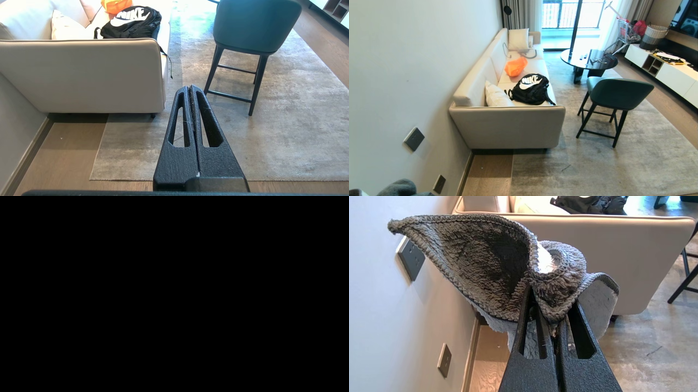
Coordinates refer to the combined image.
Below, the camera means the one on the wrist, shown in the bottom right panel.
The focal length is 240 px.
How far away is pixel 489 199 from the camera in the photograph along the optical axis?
0.777 meters

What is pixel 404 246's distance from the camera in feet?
1.597

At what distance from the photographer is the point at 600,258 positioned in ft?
2.940

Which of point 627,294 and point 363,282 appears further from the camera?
point 627,294

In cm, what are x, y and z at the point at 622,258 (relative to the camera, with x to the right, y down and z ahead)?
(37.3, -13.5, 89.1)

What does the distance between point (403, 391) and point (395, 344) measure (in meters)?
0.116

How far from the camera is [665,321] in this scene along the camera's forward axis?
130.5 cm

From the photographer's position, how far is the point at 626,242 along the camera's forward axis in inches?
32.91

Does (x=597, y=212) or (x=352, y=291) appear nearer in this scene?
(x=352, y=291)

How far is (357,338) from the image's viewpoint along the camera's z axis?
363mm

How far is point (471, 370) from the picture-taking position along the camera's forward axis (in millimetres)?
1100

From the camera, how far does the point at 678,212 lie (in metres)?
2.118

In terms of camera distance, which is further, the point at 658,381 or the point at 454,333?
the point at 658,381

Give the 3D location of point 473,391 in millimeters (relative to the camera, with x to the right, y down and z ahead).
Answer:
(-221, 438, 1058)

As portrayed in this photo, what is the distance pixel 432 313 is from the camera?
2.188ft

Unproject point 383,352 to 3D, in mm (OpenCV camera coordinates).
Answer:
(-256, 106, 433)

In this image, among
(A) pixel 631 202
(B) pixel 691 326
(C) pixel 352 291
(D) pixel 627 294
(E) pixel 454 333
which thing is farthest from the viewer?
(A) pixel 631 202

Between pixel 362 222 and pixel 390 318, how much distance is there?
0.177 meters

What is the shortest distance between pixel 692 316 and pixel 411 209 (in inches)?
58.64

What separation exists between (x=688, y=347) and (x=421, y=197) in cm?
136.3

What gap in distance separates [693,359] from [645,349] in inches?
9.35

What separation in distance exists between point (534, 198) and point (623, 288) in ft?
1.758

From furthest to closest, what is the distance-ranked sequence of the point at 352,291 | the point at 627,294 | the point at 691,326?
the point at 691,326 → the point at 627,294 → the point at 352,291
